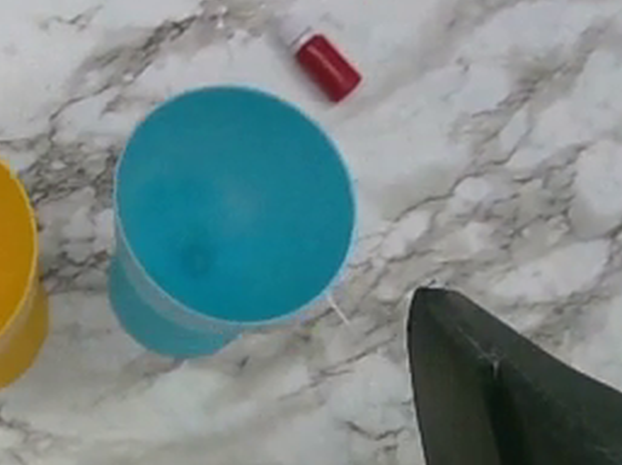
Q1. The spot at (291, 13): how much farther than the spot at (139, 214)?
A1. Approximately 17.5 centimetres.

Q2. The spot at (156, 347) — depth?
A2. Approximately 45.6 centimetres.

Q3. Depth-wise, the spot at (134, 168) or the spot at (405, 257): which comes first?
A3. The spot at (134, 168).

